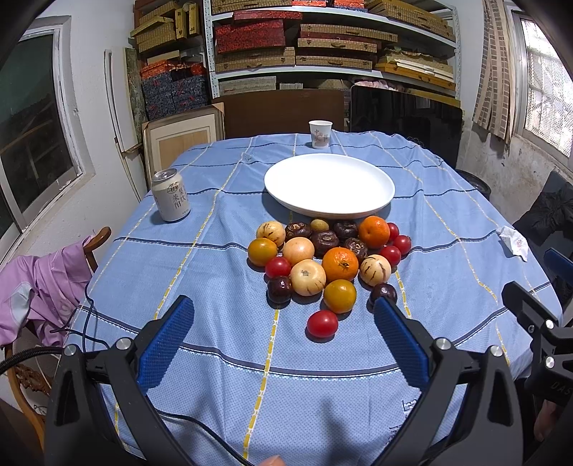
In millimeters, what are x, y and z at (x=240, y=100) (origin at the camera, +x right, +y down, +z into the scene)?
(-288, -920, 1272)

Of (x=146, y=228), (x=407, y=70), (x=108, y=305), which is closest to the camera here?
(x=108, y=305)

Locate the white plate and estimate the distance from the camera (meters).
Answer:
[330, 186], 0.442 meters

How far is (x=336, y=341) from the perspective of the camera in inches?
8.19

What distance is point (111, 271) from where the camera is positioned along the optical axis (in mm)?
286

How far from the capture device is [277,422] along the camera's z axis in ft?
0.473

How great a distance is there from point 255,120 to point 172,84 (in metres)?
0.747

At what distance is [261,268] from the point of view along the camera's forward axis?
29.2 cm

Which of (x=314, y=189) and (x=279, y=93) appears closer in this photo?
(x=314, y=189)

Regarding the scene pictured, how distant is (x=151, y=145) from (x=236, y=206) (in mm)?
1416

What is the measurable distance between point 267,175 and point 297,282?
26.1 centimetres

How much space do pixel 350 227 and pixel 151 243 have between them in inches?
13.33

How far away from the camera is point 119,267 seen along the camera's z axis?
29.6 cm

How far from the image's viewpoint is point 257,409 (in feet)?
0.505

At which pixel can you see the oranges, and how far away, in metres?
(340, 264), 0.248 metres

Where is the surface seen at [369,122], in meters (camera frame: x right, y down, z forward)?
(0.584, -0.771, 1.263)

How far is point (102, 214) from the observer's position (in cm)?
105.2

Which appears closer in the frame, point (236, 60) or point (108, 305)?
point (108, 305)

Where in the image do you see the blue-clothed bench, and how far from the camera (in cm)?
(222, 362), 19.1 cm

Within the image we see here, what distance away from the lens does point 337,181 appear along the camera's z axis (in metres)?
0.463
